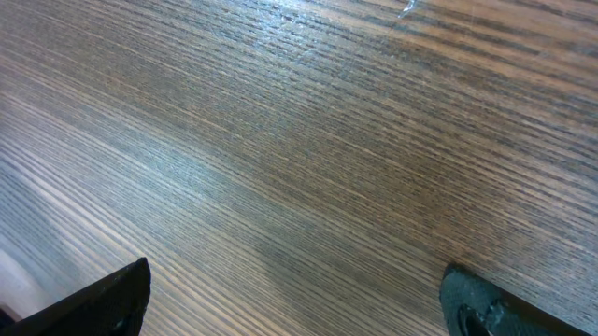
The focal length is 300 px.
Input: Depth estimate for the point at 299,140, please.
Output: Estimated at 0.102 m.
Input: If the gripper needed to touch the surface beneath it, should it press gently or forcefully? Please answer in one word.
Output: Gently
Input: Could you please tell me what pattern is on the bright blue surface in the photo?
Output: The surface is actually brown with a streaky wood-like grain, not bright blue.
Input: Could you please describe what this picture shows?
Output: The picture shows a close view of a mostly bare, brown surface with a wood-like grain, with two dark gripper tips at the bottom edge.
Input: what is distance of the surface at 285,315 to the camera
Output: It's about 0.131 m away.
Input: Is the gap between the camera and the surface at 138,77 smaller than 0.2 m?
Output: yes
